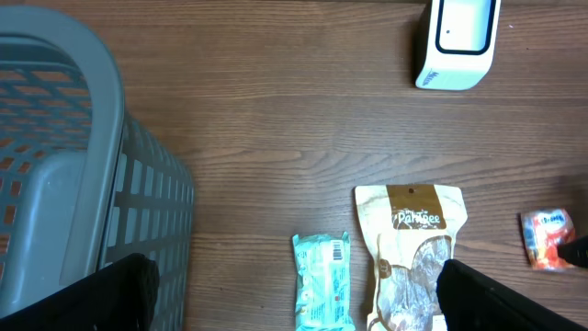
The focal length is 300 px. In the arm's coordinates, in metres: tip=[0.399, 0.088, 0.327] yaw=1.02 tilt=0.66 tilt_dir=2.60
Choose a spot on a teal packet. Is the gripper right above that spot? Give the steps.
Teal packet: pixel (322, 251)
Where the gripper would land: (295, 238)
Offset right in the picture ≈ 0.035 m
Offset up in the picture ≈ -0.016 m
Picture right, in the arm's axes = (cos(yaw), sin(yaw)) = (cos(1.02), sin(1.02)) = (0.523, 0.852)
Picture up, in the arm's axes = (-sin(yaw), cos(yaw)) = (-0.852, 0.523)
Move = offset right · picture right + offset up · picture up = 0.035 · (0.523, 0.852) + (-0.016) · (-0.852, 0.523) = (0.032, 0.021) m
New position = tip + move = (0.399, 0.088) + (0.032, 0.021) = (0.431, 0.109) m
Length of the move = √(0.032² + 0.021²) = 0.038 m
Lined up (within 0.02 m)? 0.038 ≥ 0.02, so no
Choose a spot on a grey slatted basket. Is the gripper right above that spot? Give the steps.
Grey slatted basket: pixel (96, 188)
Where the gripper would land: (295, 238)
Offset right in the picture ≈ -0.088 m
Offset up in the picture ≈ 0.030 m
Picture right, in the arm's axes = (cos(yaw), sin(yaw)) = (cos(1.02), sin(1.02)) = (0.523, 0.852)
Picture up, in the arm's axes = (-sin(yaw), cos(yaw)) = (-0.852, 0.523)
Move = offset right · picture right + offset up · picture up = -0.088 · (0.523, 0.852) + 0.030 · (-0.852, 0.523) = (-0.072, -0.059) m
New position = tip + move = (0.399, 0.088) + (-0.072, -0.059) = (0.327, 0.029) m
Length of the move = √((-0.072)² + (-0.059)²) = 0.093 m
Lined up (within 0.02 m)? 0.093 ≥ 0.02, so no
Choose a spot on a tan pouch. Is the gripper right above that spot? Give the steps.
Tan pouch: pixel (413, 215)
Where the gripper would land: (295, 238)
Offset right in the picture ≈ 0.155 m
Offset up in the picture ≈ 0.032 m
Picture right, in the arm's axes = (cos(yaw), sin(yaw)) = (cos(1.02), sin(1.02)) = (0.523, 0.852)
Picture up, in the arm's axes = (-sin(yaw), cos(yaw)) = (-0.852, 0.523)
Move = offset right · picture right + offset up · picture up = 0.155 · (0.523, 0.852) + 0.032 · (-0.852, 0.523) = (0.054, 0.149) m
New position = tip + move = (0.399, 0.088) + (0.054, 0.149) = (0.453, 0.237) m
Length of the move = √(0.054² + 0.149²) = 0.158 m
Lined up (within 0.02 m)? 0.158 ≥ 0.02, so no
